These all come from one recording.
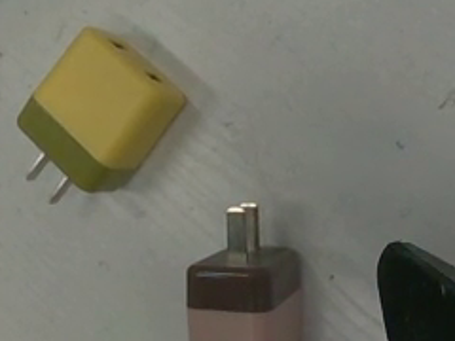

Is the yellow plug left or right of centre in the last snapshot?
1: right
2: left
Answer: 2: left
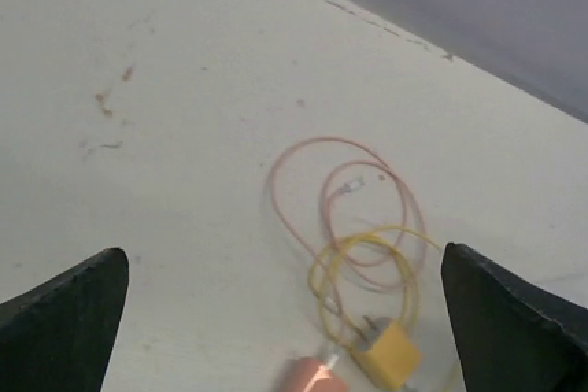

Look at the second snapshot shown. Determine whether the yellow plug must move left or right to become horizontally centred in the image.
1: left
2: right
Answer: 1: left
